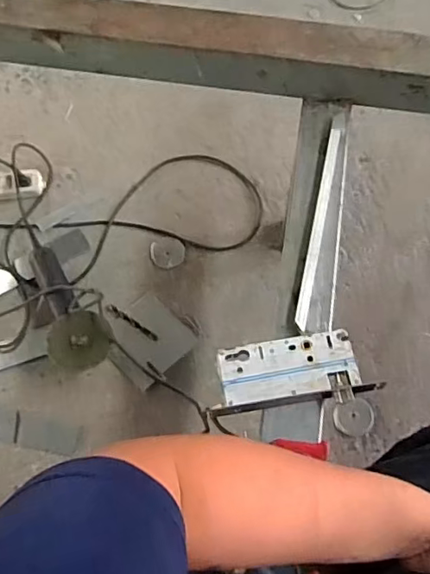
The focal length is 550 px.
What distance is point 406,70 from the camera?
2.753 feet

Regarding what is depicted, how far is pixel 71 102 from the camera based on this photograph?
54.33 inches

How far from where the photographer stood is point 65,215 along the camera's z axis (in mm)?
1228

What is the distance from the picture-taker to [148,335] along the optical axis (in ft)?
3.638

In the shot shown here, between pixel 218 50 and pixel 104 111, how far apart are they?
0.555 meters

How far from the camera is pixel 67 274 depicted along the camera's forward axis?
1175 millimetres

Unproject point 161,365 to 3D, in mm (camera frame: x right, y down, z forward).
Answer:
(-105, 153, 1072)

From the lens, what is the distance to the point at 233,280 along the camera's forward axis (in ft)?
3.837

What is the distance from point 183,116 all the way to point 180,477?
1127 mm

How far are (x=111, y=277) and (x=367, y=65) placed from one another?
634mm

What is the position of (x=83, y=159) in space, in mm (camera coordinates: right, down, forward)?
(-299, -288, 1299)

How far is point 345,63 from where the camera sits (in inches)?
33.62

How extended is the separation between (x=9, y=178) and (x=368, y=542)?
1095 mm

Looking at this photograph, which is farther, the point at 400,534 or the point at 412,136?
the point at 412,136

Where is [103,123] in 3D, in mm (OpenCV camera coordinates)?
(-261, -381, 1338)

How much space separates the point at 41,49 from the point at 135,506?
0.827 m

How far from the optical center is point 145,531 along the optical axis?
0.268 m

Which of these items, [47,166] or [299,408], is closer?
[299,408]

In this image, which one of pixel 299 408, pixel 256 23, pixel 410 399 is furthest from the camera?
pixel 410 399

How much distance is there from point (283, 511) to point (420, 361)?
0.803 meters

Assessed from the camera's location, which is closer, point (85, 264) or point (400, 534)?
point (400, 534)

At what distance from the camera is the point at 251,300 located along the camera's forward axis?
1.137 m

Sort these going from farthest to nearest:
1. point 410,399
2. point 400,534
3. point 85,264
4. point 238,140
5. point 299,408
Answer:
point 238,140
point 85,264
point 410,399
point 299,408
point 400,534
